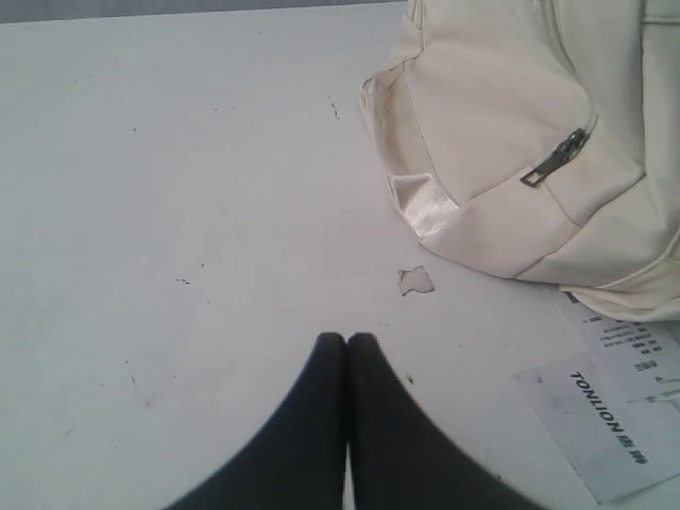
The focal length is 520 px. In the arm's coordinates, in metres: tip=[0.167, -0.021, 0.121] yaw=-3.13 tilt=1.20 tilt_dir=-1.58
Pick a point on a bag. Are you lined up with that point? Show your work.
Bag: at (530, 137)
Spot straight below the gripper: below the image
Error right in the image ~ 0.113 m
Error up in the image ~ 0.197 m
Image right, in the arm's axes = (cos(yaw), sin(yaw)) = (cos(-3.13), sin(-3.13)) = (-1.000, -0.012)
Image up, in the arm's axes = (-sin(yaw), cos(yaw)) = (0.012, -1.000)
Move = error right * image right + error up * image up = 0.113 * (-1.000, -0.012) + 0.197 * (0.012, -1.000) = (-0.111, -0.198) m
Target = tip + move = (0.167, -0.021) + (-0.111, -0.198) = (0.056, -0.219) m
Length of the move = sqrt((-0.111)**2 + (-0.198)**2) = 0.227 m
Lined up (within 0.02 m)? 0.227 >= 0.02, so no
